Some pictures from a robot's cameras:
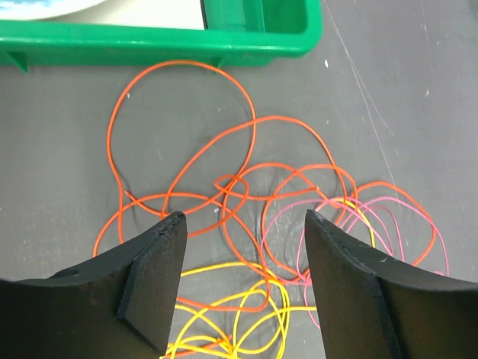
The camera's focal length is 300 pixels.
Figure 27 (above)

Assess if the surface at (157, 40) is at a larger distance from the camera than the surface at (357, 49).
no

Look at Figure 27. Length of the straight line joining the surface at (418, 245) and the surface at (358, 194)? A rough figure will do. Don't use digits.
eight centimetres

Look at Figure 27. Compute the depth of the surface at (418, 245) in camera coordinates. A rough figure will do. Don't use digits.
twenty-eight centimetres

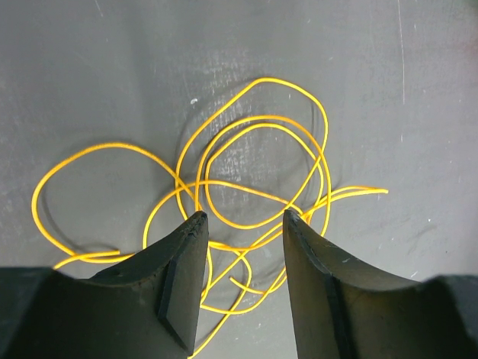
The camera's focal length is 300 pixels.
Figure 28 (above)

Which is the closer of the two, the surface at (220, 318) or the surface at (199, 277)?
the surface at (199, 277)

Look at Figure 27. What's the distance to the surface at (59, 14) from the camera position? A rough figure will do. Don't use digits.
sixteen centimetres

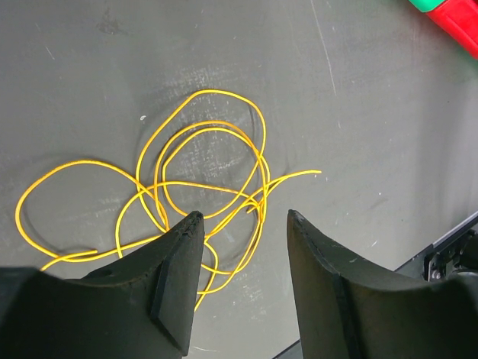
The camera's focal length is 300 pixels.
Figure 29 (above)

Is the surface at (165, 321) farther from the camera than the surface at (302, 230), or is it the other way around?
the surface at (302, 230)

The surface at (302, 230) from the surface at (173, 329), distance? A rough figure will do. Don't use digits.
six centimetres

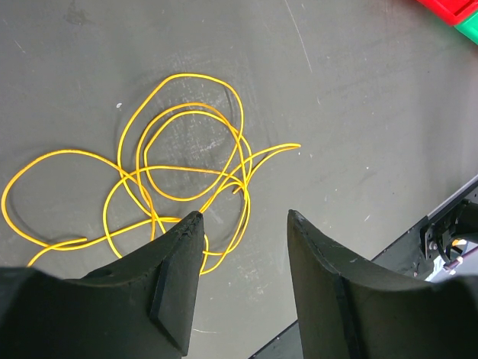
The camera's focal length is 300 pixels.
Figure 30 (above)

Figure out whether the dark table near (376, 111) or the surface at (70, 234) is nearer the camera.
the surface at (70, 234)

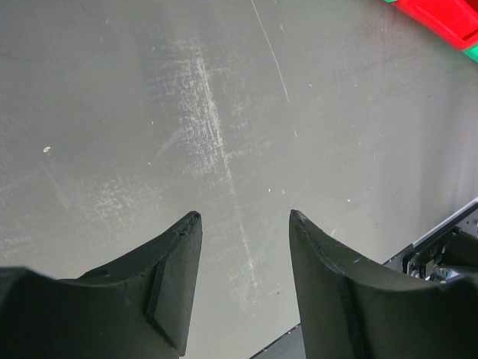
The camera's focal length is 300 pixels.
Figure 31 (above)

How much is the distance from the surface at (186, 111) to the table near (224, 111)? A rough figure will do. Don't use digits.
three centimetres

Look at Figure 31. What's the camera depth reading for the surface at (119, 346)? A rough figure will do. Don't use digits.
six centimetres

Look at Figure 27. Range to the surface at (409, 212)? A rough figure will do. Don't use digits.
twenty-eight centimetres

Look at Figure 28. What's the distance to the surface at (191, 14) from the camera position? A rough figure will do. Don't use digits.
fifteen centimetres

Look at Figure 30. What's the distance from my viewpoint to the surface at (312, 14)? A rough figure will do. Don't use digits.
twenty-seven centimetres

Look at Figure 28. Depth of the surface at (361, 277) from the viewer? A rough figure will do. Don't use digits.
seven centimetres

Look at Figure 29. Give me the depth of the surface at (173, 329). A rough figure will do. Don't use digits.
nine centimetres

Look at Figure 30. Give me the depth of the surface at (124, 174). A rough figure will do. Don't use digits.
twenty-one centimetres

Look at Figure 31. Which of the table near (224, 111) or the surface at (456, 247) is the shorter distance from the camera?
the table near (224, 111)

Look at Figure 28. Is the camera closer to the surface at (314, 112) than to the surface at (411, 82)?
yes

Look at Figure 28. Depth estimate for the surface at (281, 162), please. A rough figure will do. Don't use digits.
twenty centimetres

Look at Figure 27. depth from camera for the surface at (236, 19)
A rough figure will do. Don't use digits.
twenty-four centimetres

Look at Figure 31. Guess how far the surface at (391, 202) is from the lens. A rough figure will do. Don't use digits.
thirty-seven centimetres

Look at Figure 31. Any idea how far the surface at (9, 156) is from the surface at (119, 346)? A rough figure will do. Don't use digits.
fifteen centimetres

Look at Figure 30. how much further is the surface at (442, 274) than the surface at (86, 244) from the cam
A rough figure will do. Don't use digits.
thirty-one centimetres

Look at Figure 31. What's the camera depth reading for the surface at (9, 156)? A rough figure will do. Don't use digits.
seventeen centimetres

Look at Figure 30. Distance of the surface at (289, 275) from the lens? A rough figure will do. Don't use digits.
thirty-two centimetres

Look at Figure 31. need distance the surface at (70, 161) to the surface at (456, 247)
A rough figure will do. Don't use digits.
fifty-one centimetres

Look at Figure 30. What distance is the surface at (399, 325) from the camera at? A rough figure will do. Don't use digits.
five centimetres

